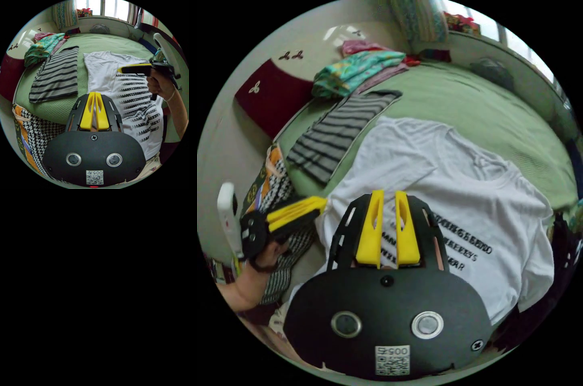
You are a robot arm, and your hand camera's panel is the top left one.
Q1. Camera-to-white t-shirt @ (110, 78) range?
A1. 25.6 cm

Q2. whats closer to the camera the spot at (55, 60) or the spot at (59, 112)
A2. the spot at (59, 112)

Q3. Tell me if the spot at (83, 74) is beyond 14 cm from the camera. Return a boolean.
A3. true

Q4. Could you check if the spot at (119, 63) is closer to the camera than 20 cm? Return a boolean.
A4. false

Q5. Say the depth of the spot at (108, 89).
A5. 24.5 cm

